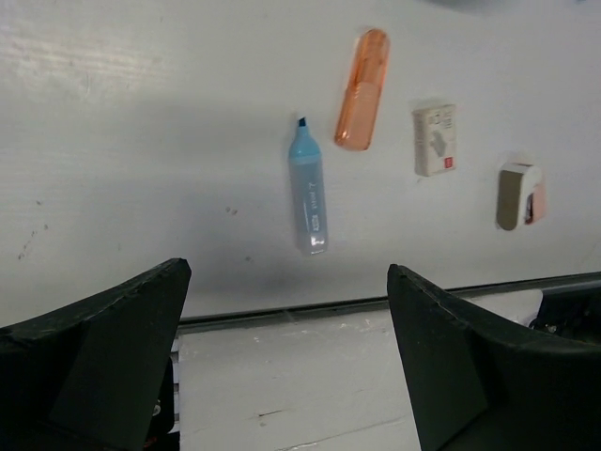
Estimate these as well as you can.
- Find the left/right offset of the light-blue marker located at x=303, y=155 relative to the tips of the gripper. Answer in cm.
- Right 0.7 centimetres
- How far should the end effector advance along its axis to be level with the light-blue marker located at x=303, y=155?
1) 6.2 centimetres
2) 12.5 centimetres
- 2) 12.5 centimetres
